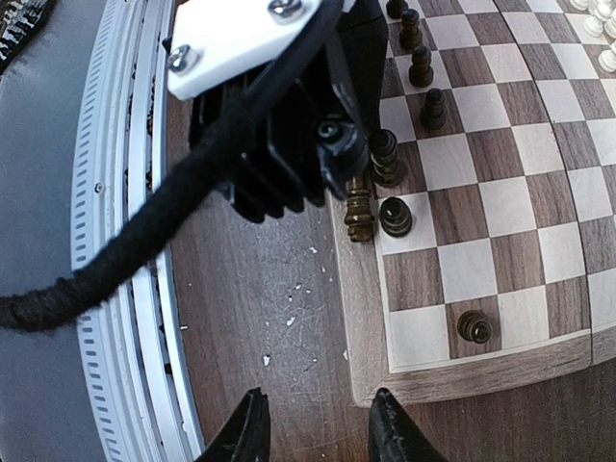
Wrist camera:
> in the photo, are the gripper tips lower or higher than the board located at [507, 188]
lower
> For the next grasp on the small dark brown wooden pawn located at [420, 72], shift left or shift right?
right
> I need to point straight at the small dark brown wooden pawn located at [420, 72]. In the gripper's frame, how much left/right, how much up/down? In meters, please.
0.060 m to the right, 0.102 m up
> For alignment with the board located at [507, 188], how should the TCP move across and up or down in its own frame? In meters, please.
0.105 m to the right, 0.044 m up
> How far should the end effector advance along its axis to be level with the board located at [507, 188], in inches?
3.6 in
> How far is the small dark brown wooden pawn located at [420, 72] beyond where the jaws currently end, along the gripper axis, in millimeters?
128 mm
